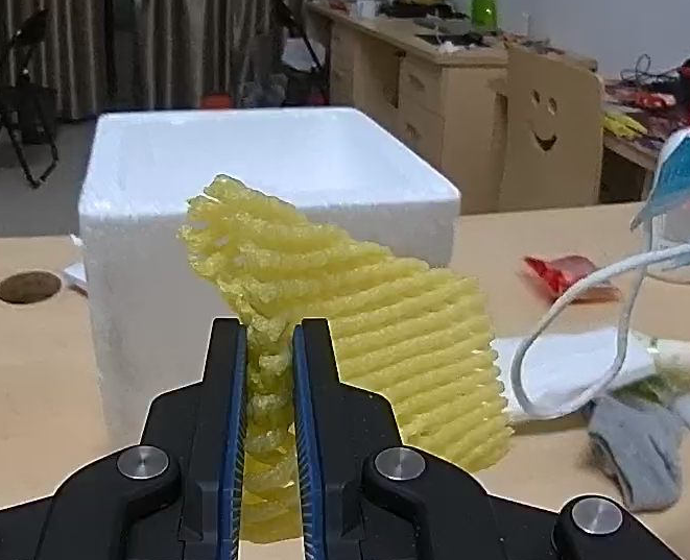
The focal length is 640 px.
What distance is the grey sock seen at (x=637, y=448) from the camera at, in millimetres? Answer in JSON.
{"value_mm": 344}
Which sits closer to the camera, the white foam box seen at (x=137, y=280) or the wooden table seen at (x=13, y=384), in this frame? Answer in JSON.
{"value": "white foam box"}
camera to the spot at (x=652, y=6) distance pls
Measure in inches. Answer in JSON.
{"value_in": 61.2}
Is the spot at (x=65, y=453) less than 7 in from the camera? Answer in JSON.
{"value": false}
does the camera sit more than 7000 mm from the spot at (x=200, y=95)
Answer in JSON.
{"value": false}
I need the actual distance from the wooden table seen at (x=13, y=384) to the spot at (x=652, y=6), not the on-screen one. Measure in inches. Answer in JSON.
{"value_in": 71.0}
